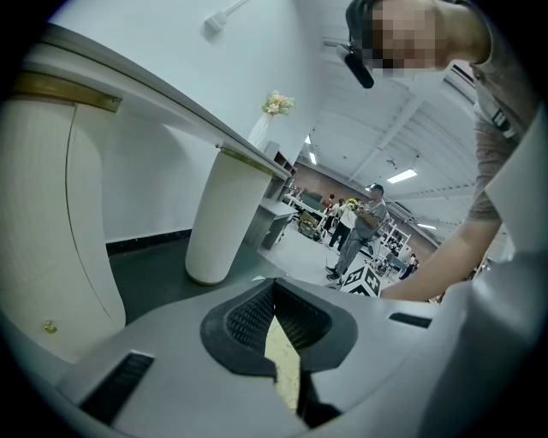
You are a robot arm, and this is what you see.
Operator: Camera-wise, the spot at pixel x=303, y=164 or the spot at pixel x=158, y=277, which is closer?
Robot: the spot at pixel x=158, y=277
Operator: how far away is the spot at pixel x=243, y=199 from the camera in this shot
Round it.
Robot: 0.55 m
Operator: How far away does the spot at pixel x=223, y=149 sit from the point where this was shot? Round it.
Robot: 0.48 m
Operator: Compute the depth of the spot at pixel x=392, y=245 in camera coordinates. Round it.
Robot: 4.26 m
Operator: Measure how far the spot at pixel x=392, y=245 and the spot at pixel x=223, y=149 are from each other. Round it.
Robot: 6.63 m
